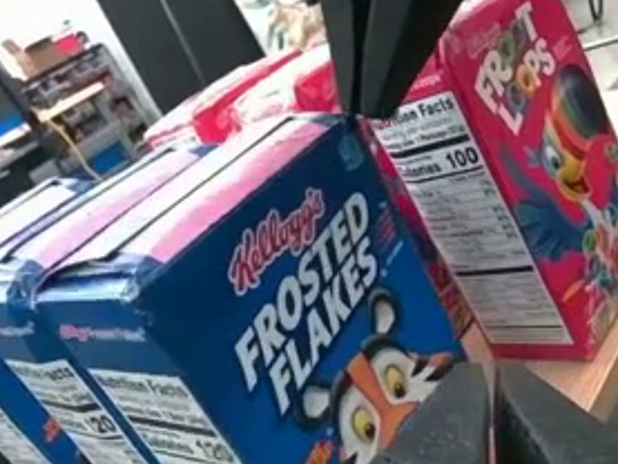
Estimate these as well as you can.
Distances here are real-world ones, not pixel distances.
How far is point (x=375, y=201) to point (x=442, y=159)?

2 inches

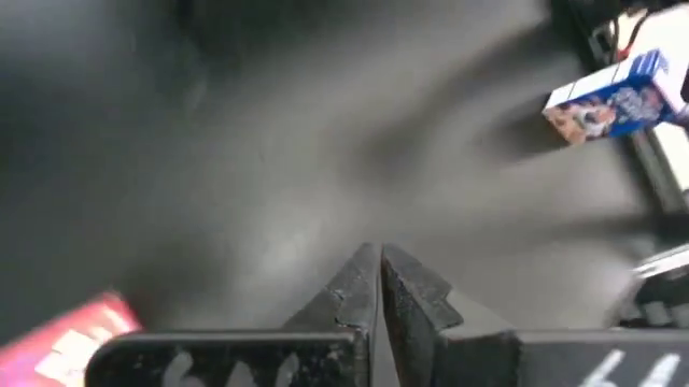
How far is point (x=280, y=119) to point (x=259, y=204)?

3 inches

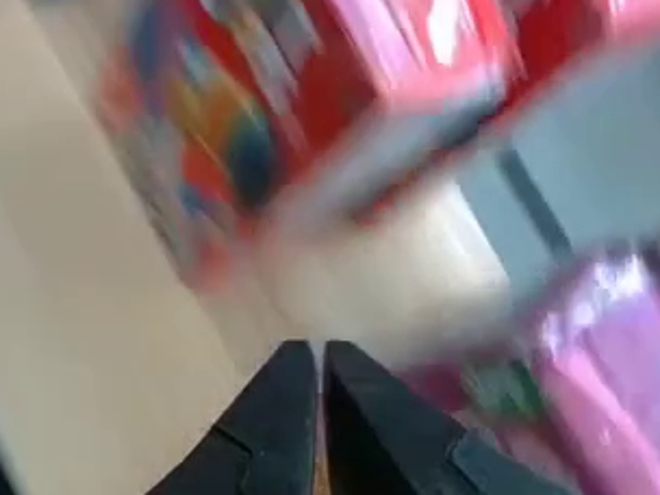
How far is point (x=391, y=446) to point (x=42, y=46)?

8 inches

